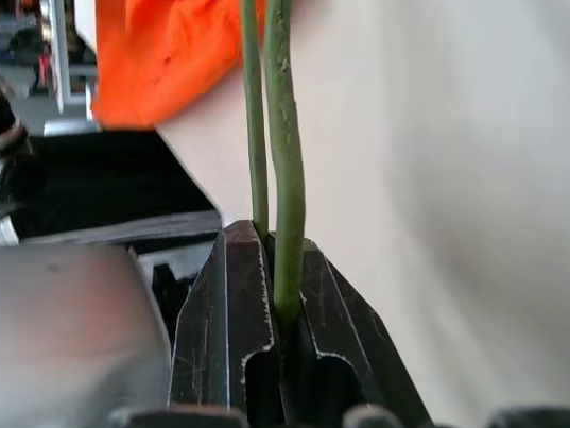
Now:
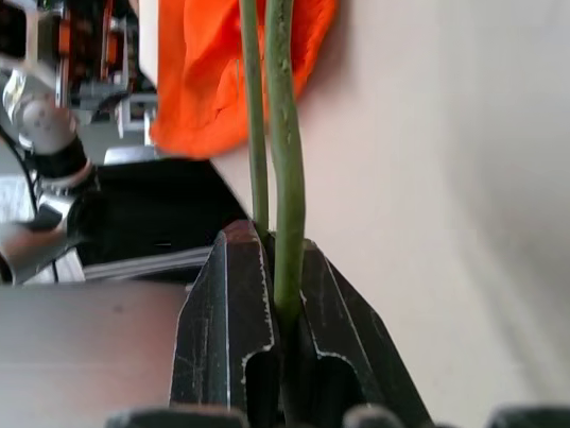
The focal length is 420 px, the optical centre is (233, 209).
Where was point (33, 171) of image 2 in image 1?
out of view
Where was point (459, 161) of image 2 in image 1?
[370, 93]
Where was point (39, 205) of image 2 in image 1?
out of view
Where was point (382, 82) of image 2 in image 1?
[304, 22]
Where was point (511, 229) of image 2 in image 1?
[413, 153]
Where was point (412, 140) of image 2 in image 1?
[330, 77]
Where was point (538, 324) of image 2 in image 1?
[434, 237]
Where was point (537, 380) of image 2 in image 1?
[432, 289]
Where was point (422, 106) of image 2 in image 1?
[339, 43]
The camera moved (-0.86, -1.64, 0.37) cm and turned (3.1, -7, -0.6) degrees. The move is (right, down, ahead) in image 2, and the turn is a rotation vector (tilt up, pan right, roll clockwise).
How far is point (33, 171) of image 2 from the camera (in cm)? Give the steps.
Same point in image 1: out of view, so can't triangulate
Depth: about 43.1 cm
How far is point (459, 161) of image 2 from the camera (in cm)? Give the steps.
Same point in image 1: (370, 93)
Lens distortion: small
Corrected for the turn = (370, 93) rotated by (-3.1, 7, 0.6) degrees = (428, 114)
Disparity in y = 114 - 161 = -47 px
Pixels from centre = 114 - 209 = -95 px
Depth = (focal length * move down - pixels from centre * move ahead) / disparity = (420 * (-1.64) - (-95) * 0.37) / (-47) = (-688.8 - (-35.15)) / (-47) = -653.65 / (-47) = 13.9 cm
